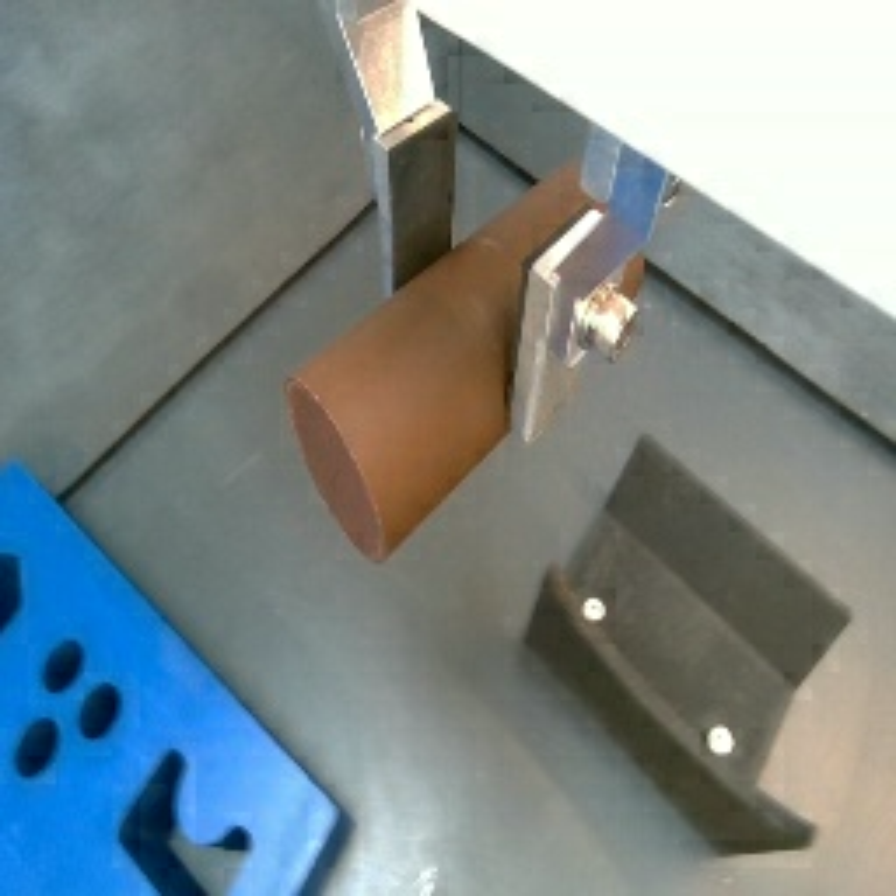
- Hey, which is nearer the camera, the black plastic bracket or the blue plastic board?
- The closer one is the blue plastic board.
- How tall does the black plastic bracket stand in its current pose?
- It's 6.8 centimeters tall.
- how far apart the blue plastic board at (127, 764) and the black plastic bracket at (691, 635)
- Around 27.8 centimeters.
